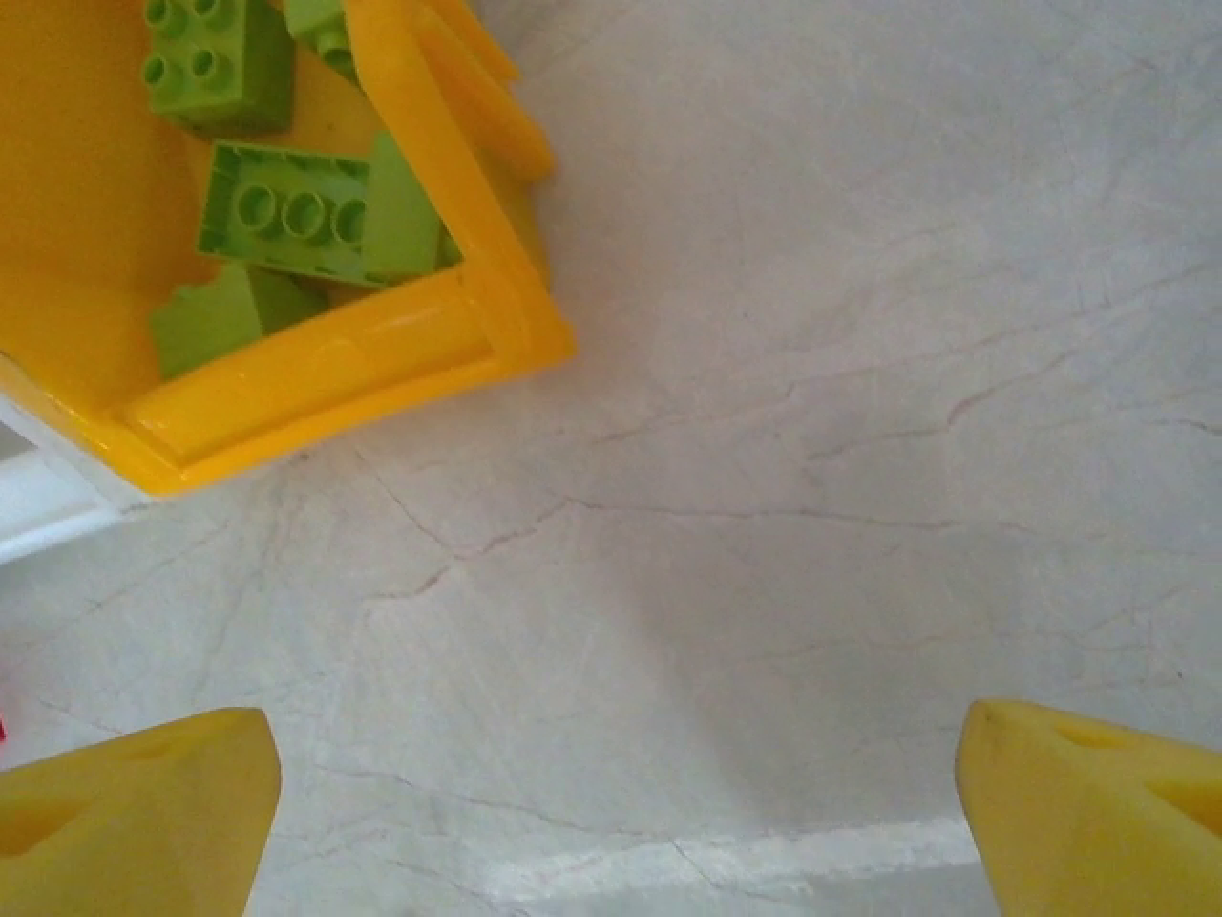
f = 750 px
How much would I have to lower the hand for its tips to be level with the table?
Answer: approximately 3.5 inches
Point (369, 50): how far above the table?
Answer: approximately 3.1 inches
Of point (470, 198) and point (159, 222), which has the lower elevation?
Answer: point (159, 222)
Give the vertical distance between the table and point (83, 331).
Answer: approximately 2.1 inches
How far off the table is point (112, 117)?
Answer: approximately 1.2 inches
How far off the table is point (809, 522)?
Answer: approximately 0.0 inches
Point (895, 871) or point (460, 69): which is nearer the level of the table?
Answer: point (895, 871)
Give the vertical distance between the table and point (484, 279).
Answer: approximately 1.8 inches
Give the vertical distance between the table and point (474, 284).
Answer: approximately 1.8 inches
